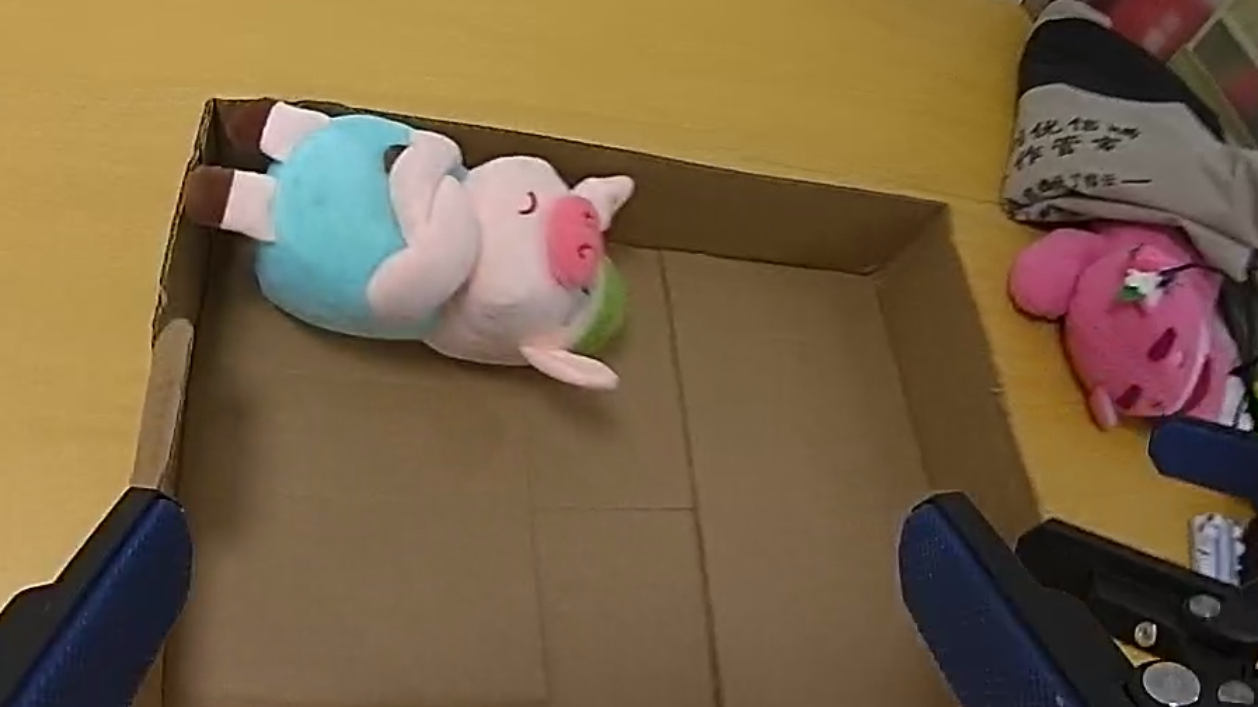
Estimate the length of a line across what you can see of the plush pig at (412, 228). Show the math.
Physical size ≈ 9.2 cm
Endpoints: (389, 337), (434, 133)
Size in the image = √((434 − 389)² + (337 − 133)²) = 209 px
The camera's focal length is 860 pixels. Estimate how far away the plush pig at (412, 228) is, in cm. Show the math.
Depth = focal length × physical size ÷ size in the image = 860 × 9.2 ÷ 209 = 37.9 cm
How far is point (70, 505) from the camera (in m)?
0.330
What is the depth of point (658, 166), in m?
0.465
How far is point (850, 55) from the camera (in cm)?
75.4
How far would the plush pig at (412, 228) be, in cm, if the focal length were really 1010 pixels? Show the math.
Depth = focal length × physical size ÷ size in the image = 1010 × 9.2 ÷ 209 = 44.5 cm
